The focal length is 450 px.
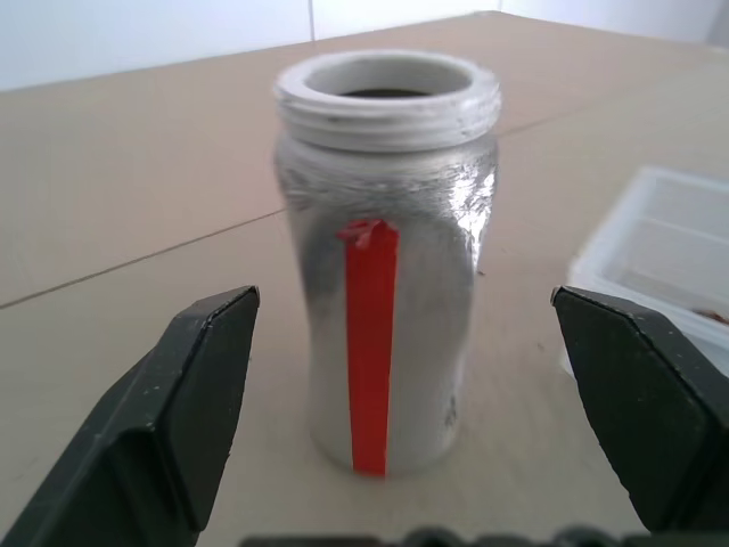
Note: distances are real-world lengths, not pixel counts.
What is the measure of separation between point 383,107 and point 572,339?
0.061 metres

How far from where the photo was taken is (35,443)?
0.144m

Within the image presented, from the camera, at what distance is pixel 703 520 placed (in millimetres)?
61

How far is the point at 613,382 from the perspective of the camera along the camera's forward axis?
79 millimetres

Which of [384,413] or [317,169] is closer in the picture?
[317,169]

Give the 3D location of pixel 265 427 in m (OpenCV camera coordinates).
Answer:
(-0.033, 0.050, 0.147)

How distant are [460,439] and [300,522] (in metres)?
0.055

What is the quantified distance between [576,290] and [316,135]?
6.4cm

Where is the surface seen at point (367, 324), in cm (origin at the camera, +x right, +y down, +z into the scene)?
(0.0, 1.1, 10.1)

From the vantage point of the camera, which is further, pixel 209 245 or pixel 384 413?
pixel 209 245

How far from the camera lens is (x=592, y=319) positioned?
0.285 feet

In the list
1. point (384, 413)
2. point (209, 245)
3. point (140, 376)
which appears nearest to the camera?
point (140, 376)

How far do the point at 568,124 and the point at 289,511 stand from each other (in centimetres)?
35.6

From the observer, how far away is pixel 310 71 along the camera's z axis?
0.309ft

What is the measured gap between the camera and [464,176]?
89 mm

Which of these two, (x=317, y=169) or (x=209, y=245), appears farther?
(x=209, y=245)

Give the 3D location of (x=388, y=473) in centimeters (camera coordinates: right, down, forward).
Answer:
(0.7, 6.0, 13.6)

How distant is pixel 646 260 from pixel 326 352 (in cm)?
17.2

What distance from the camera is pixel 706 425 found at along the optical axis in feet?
0.197

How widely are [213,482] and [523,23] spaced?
0.847 metres

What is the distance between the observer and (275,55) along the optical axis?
1.888 feet

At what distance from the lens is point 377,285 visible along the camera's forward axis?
9.4 centimetres

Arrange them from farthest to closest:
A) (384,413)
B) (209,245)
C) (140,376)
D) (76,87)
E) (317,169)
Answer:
1. (76,87)
2. (209,245)
3. (384,413)
4. (317,169)
5. (140,376)
